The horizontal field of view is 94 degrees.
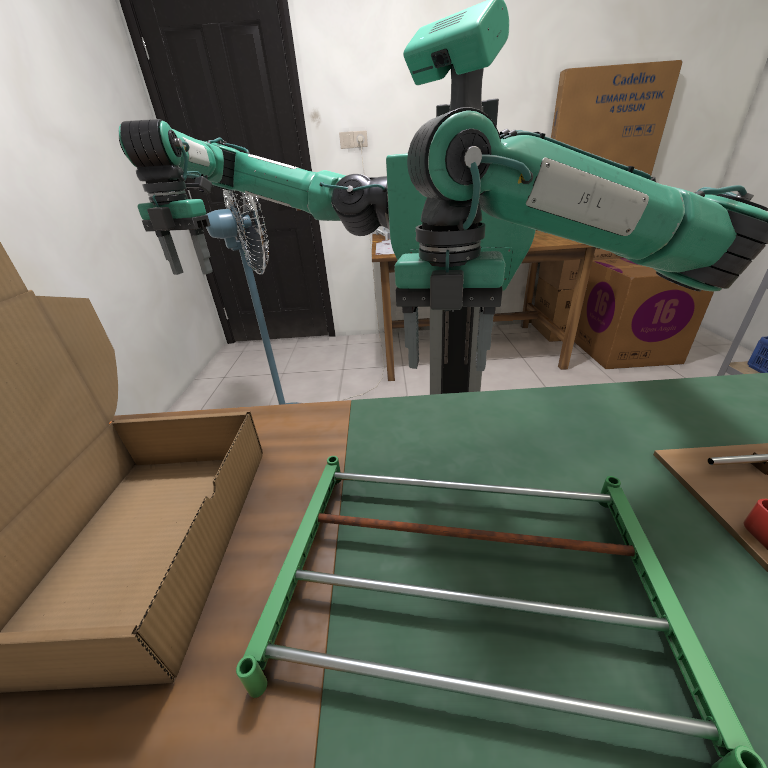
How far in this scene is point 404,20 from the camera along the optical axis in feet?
6.429

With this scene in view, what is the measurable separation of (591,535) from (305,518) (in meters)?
0.334

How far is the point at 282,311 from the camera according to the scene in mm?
2796

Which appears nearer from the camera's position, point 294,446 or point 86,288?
point 294,446

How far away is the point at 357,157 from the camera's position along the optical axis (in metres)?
2.280

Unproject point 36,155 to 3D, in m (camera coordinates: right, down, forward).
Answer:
(-1.347, -0.886, 1.394)

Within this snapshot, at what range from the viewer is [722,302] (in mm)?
2450

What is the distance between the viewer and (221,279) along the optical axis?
2660 mm

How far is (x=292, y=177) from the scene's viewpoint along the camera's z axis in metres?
0.874

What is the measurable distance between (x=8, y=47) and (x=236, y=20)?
3.719ft

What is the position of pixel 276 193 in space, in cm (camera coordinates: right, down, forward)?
(-26.9, -47.7, 90.1)

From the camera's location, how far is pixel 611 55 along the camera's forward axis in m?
2.054

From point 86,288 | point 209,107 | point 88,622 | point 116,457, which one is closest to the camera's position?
point 88,622

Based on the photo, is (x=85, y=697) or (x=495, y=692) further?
(x=85, y=697)

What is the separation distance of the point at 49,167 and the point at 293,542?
6.355 feet

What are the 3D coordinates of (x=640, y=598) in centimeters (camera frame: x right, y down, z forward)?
(25.5, 21.3, 35.7)

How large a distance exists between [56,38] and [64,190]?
649mm

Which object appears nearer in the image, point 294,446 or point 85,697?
point 85,697

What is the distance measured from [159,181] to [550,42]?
2477mm

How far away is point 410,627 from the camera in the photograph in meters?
0.348

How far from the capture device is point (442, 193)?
318 millimetres

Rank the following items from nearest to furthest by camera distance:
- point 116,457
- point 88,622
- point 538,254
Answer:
1. point 88,622
2. point 116,457
3. point 538,254

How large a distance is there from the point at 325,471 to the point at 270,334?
2.599 metres
